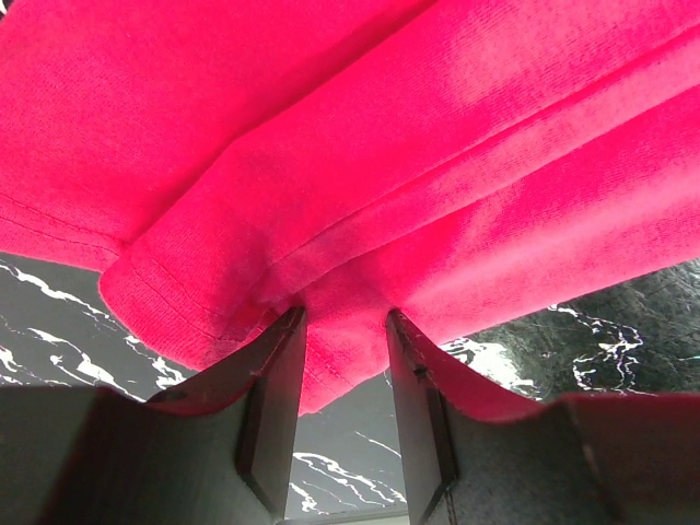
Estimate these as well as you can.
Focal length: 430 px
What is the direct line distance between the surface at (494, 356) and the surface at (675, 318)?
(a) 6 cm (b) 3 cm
(a) 6 cm
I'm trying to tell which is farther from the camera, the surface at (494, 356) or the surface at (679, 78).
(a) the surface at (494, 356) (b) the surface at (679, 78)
(a) the surface at (494, 356)
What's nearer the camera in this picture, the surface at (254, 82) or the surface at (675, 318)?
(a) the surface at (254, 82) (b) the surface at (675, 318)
(a) the surface at (254, 82)
